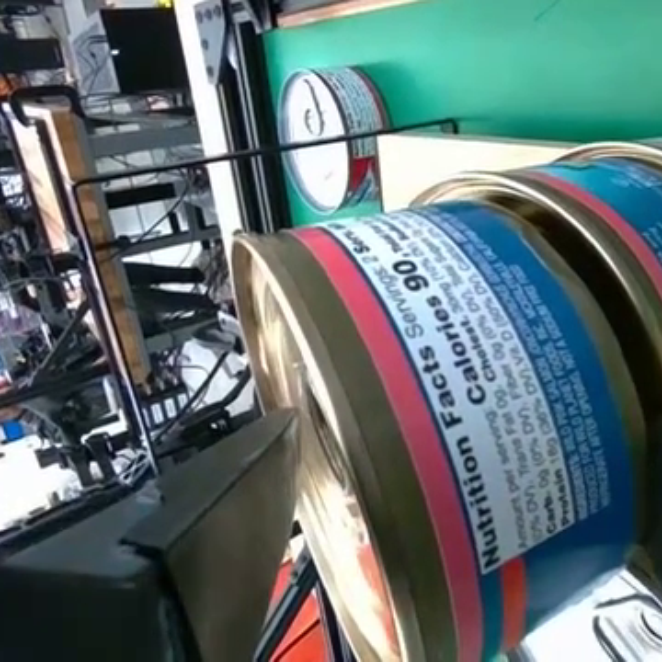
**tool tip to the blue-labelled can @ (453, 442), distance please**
28 millimetres.

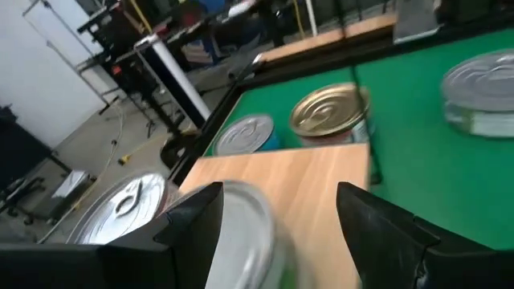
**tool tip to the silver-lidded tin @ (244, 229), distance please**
31 millimetres.

